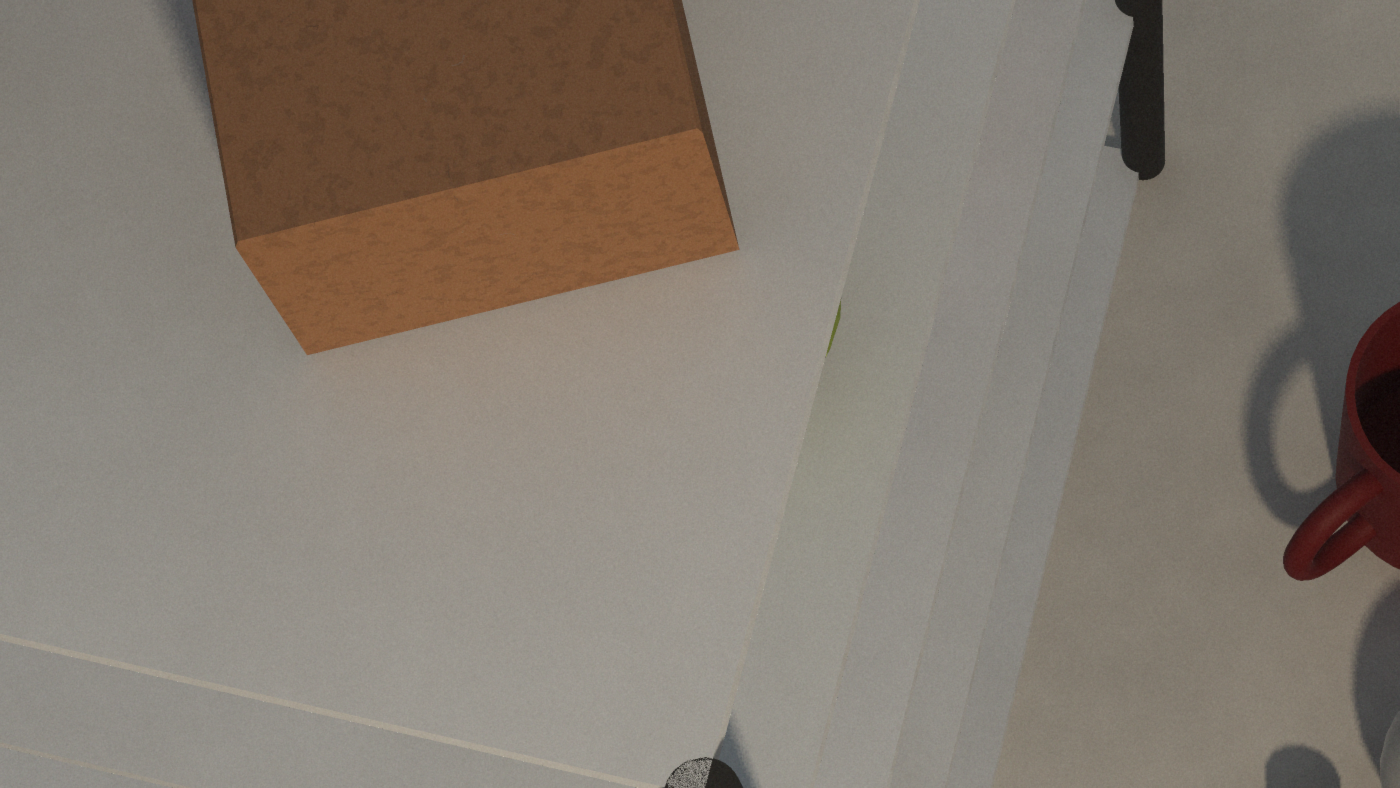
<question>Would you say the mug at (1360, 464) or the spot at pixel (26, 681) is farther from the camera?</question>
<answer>mug at (1360, 464)</answer>
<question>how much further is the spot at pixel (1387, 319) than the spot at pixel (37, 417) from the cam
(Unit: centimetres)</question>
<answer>43.2</answer>
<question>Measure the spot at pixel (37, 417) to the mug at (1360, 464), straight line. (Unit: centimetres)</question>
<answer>56.2</answer>
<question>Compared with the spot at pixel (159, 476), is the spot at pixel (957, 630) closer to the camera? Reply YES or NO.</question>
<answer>NO</answer>
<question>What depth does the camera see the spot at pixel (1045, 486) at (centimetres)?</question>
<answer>126.7</answer>
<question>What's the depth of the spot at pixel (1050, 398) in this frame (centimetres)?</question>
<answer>127.8</answer>
